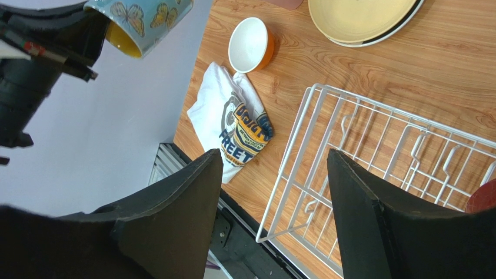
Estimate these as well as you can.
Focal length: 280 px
Sorting the image centre and the light-blue mug @ [145, 1] by x descending, which comes first, the object or the centre?
[1] the object
[2] the centre
2
If this photo were rotated 90 degrees clockwise, would the light-blue mug @ [145, 1] end up nearer the top or bottom?
[1] bottom
[2] top
2
